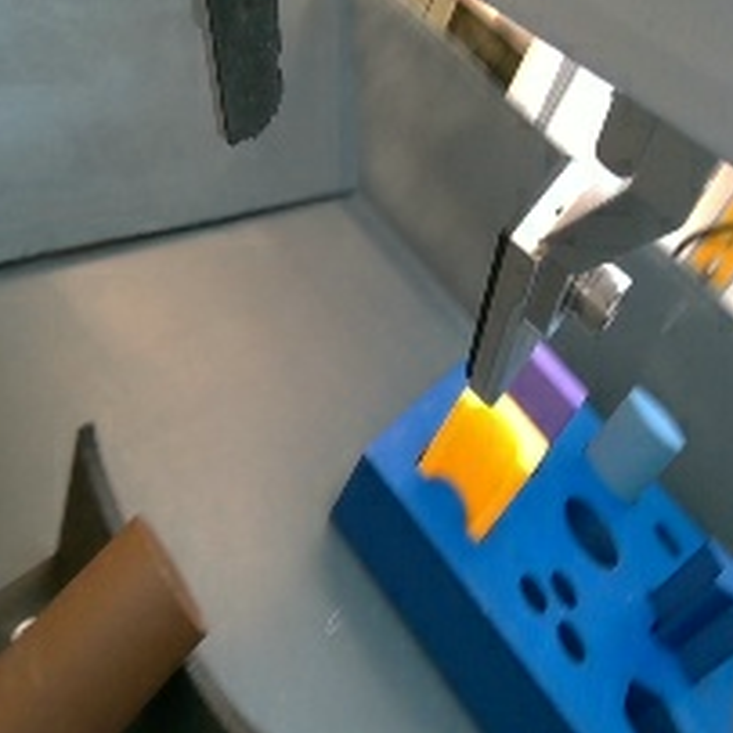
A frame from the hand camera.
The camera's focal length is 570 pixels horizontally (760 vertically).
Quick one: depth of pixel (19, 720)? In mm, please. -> 162 mm
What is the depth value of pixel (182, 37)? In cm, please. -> 43.2 cm
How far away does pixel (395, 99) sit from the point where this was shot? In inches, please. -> 23.1 in
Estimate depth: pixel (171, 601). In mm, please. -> 176 mm
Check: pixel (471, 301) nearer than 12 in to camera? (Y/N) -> N
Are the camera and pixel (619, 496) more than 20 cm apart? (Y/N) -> Y
